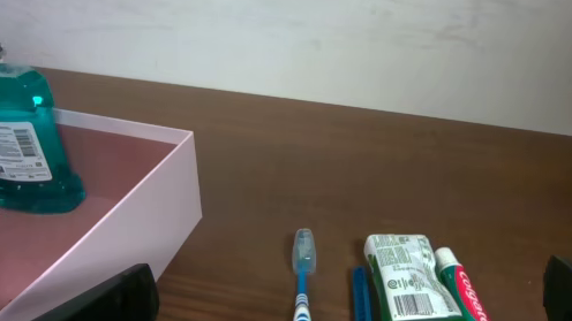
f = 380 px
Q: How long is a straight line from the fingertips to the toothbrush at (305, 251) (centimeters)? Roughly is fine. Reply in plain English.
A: Straight-line range from the fingertips to the toothbrush at (305, 251): 22cm.
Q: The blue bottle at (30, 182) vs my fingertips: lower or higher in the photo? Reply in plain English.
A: In the photo, the blue bottle at (30, 182) appears higher than the fingertips.
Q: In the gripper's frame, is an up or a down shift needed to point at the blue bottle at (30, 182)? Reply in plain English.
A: In the tool frame, pointing straight at the blue bottle at (30, 182) requires the gripper to move down.
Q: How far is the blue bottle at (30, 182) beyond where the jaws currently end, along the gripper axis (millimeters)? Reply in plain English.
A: In the gripper's forward direction, the gap from the tips to the blue bottle at (30, 182) measures 200mm.
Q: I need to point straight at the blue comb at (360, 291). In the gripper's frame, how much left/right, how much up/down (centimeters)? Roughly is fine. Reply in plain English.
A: To center the blue comb at (360, 291) on the tool axis, the gripper moves 2cm to the right and 15cm down.
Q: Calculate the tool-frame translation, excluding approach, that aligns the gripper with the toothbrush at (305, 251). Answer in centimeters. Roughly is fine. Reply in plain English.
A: To center the toothbrush at (305, 251) on the tool axis, the gripper moves 3cm to the left and 13cm down.
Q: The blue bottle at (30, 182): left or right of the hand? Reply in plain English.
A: With respect to the fingers, the blue bottle at (30, 182) is located on the left.
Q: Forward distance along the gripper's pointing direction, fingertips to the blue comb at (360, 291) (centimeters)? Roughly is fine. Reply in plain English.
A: Along the tool axis, the blue comb at (360, 291) sits beyond the tool tip by 14cm.
